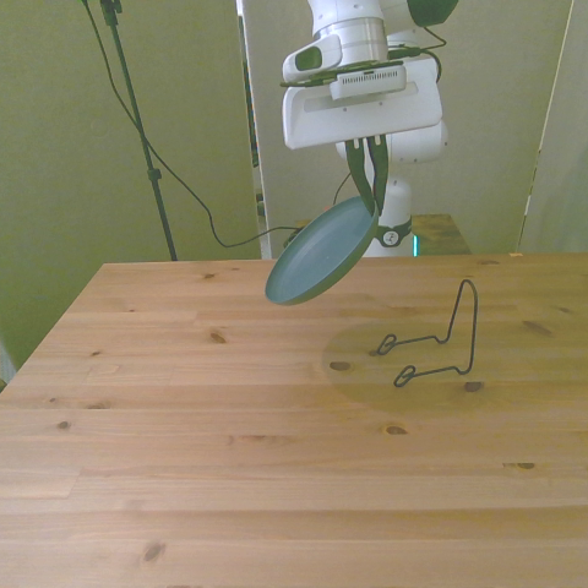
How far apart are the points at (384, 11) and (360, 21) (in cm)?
9.1
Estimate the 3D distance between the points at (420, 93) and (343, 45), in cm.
11.2
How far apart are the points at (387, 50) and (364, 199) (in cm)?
17.6
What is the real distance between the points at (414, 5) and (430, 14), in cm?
2.3
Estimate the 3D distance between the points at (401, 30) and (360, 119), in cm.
15.6
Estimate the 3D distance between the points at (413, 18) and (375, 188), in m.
0.220
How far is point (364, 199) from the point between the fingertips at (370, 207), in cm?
1.9
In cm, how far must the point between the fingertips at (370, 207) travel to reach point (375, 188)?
2.8
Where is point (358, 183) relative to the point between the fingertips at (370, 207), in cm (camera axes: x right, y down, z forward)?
-1.7, -2.8, -1.6
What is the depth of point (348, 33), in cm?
54.1
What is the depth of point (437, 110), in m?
0.594
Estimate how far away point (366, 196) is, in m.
0.615
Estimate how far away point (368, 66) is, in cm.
56.5
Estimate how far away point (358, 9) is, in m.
0.537
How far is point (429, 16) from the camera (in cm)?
60.3
